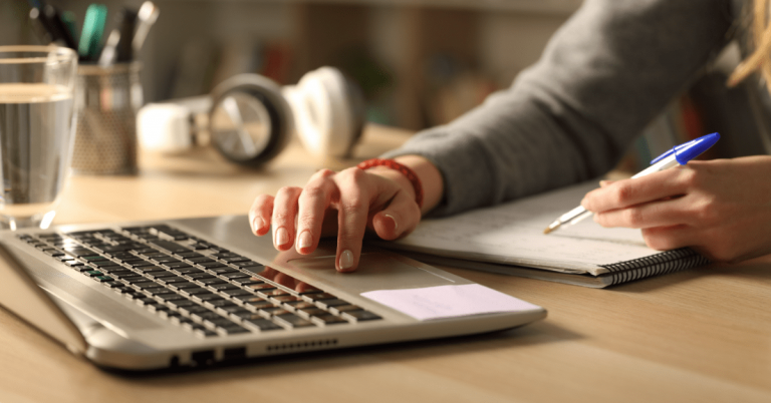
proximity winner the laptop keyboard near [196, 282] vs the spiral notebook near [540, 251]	the laptop keyboard
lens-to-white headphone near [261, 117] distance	111.4 cm
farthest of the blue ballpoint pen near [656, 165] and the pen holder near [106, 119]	the pen holder
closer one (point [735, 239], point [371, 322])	point [371, 322]
